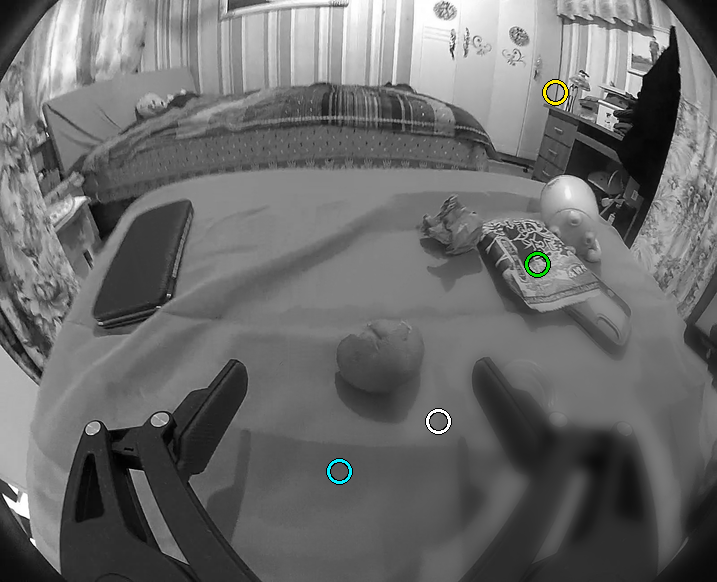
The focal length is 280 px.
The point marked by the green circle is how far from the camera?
In camera coordinates, the point marked by the green circle has a depth of 19.5 cm.

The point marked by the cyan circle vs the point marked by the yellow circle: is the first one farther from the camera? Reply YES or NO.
NO

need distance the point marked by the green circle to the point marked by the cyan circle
Measured in 3D, the distance from the point marked by the green circle to the point marked by the cyan circle is 20.8 cm.

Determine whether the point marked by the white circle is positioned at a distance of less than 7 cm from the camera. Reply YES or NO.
NO

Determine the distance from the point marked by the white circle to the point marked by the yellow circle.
Measured point to point, the point marked by the white circle and the point marked by the yellow circle are 325.5 cm apart.

